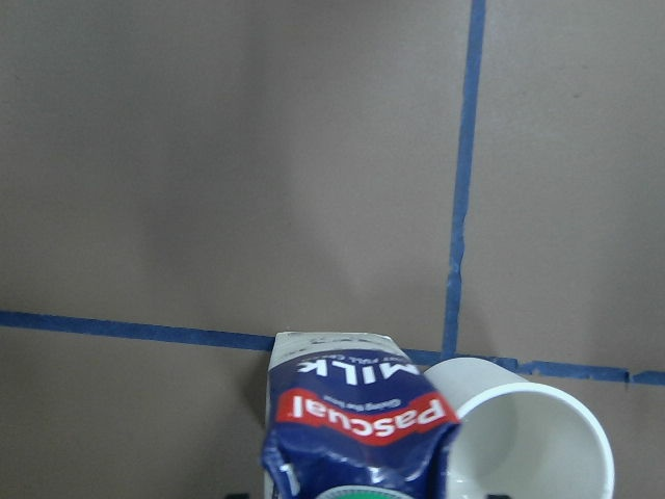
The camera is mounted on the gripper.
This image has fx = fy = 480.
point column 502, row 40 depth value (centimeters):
33
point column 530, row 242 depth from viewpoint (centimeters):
33
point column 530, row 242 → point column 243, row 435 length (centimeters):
23
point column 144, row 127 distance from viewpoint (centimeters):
31
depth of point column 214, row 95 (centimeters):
32
